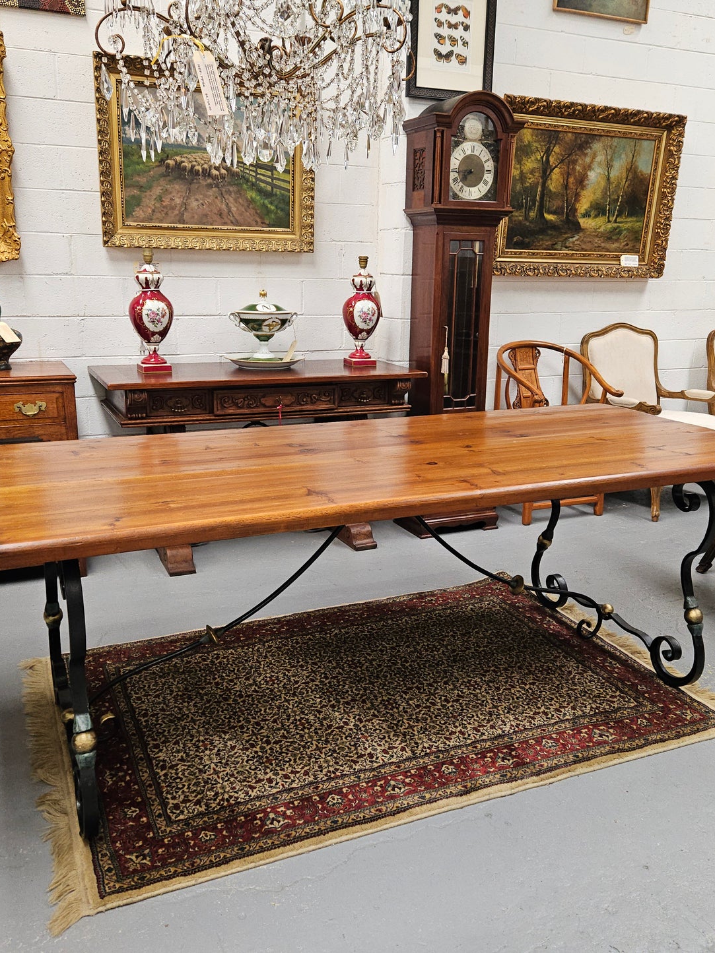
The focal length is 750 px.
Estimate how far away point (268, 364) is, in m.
3.721
